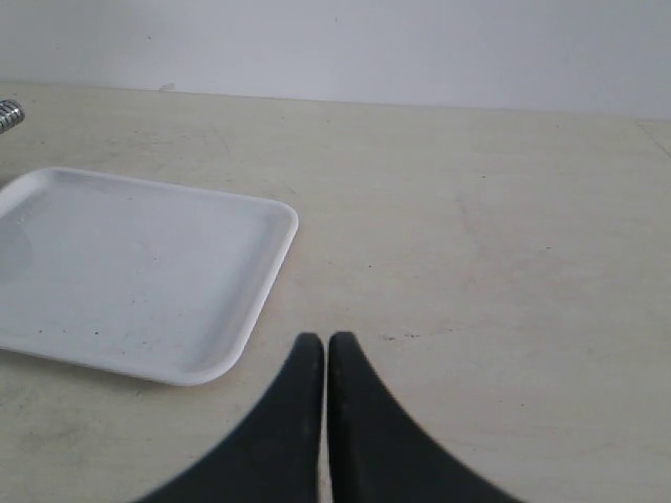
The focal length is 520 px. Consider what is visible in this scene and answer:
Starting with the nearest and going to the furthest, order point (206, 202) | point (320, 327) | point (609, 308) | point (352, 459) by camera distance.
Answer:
point (352, 459) → point (320, 327) → point (609, 308) → point (206, 202)

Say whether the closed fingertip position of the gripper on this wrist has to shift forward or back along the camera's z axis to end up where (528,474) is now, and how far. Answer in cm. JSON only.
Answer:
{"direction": "forward", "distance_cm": 15.2}

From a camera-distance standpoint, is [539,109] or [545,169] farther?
[539,109]

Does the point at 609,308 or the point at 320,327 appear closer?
the point at 320,327

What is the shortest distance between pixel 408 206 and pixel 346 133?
0.16 meters

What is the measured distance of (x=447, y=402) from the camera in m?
0.30

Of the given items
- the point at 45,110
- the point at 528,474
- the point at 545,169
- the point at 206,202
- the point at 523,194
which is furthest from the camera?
the point at 45,110

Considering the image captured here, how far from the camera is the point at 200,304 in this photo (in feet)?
1.18

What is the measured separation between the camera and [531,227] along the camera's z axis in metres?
0.45

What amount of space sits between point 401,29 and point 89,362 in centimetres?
47.7

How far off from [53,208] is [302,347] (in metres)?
0.42

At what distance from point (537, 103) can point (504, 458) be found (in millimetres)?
485

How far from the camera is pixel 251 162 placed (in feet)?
1.73

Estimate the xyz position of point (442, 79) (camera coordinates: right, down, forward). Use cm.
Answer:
(13.2, -18.5, 63.1)

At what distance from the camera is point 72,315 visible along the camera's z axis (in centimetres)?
34.8

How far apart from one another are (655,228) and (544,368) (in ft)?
0.71

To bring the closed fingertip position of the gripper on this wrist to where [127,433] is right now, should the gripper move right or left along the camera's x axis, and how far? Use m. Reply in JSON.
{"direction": "left", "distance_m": 0.111}

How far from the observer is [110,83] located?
26.22 inches

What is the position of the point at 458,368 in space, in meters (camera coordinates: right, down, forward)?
(0.078, 0.086, 0.326)

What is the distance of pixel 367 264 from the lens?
403mm

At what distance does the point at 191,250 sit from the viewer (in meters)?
0.41

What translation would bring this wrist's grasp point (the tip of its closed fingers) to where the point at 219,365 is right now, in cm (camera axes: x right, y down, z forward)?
(-6.8, 4.9, 19.2)

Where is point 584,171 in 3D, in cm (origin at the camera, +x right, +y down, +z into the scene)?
(25.8, -6.2, 53.8)

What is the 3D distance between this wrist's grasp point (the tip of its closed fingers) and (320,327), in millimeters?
231

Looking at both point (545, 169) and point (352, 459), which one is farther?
point (545, 169)

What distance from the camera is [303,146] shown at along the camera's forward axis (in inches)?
22.05
